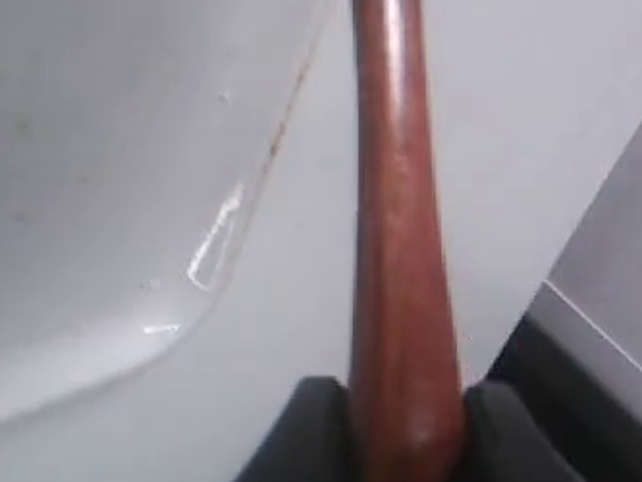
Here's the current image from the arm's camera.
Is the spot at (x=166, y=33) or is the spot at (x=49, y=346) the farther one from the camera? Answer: The farther one is the spot at (x=49, y=346).
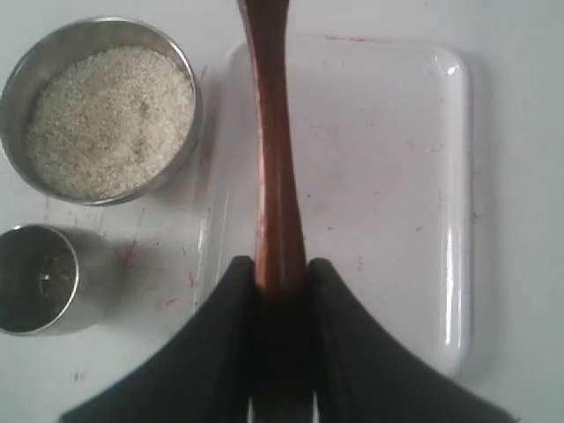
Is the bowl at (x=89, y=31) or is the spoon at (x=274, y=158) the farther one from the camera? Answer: The farther one is the bowl.
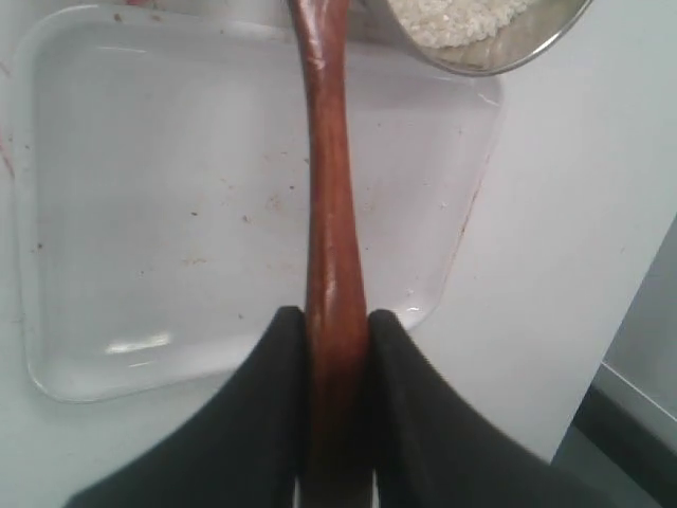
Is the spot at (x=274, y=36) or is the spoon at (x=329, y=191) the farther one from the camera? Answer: The farther one is the spot at (x=274, y=36).
